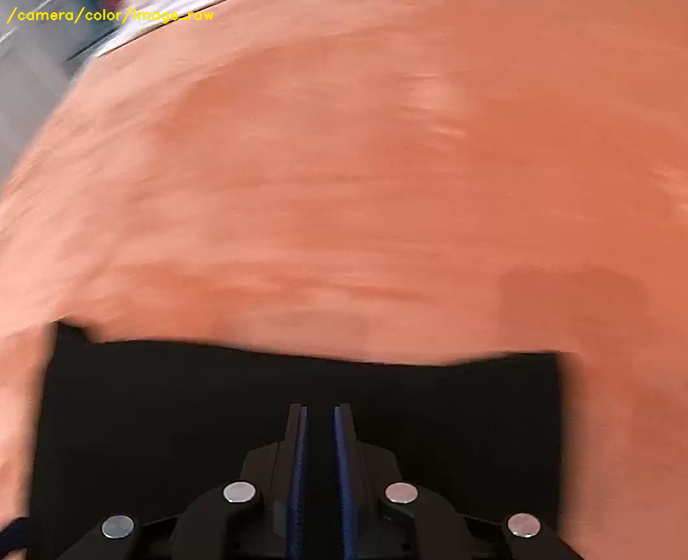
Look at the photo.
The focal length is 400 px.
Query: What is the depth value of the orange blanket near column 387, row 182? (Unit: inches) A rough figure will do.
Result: 10
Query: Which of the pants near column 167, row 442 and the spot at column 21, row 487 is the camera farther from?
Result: spot at column 21, row 487
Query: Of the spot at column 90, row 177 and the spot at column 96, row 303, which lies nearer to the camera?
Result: spot at column 96, row 303
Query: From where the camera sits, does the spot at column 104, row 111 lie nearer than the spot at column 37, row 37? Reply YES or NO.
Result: YES
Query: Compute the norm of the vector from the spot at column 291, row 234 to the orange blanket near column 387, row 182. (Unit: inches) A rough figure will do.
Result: 3
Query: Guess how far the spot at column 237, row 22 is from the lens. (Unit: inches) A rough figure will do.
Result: 22
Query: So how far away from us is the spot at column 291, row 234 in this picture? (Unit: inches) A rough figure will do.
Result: 10
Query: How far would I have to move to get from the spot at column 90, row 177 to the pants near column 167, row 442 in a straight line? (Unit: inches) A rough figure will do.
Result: 16
